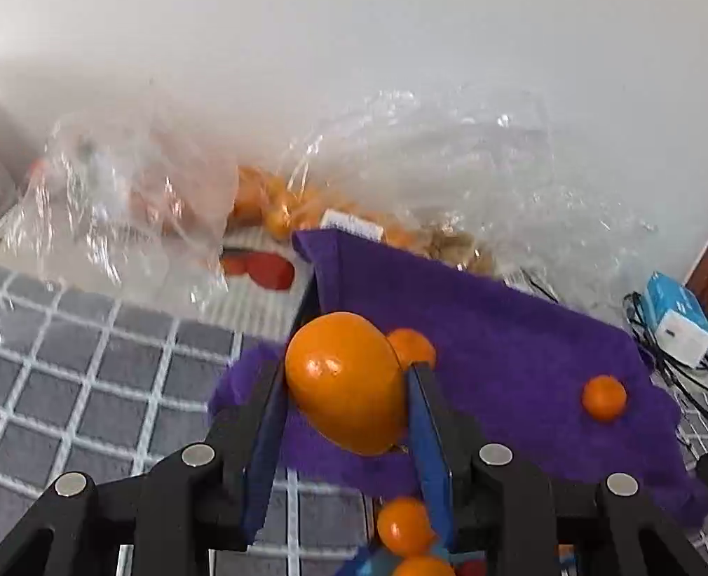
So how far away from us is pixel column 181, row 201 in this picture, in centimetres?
30.6 centimetres
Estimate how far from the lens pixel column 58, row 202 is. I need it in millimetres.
256 millimetres
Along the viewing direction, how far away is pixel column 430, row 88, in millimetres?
421 millimetres
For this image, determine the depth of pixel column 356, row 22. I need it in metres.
0.377 metres
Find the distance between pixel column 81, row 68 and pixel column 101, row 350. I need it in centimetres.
35.2 centimetres
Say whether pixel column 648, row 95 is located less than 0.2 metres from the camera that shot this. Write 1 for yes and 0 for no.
0
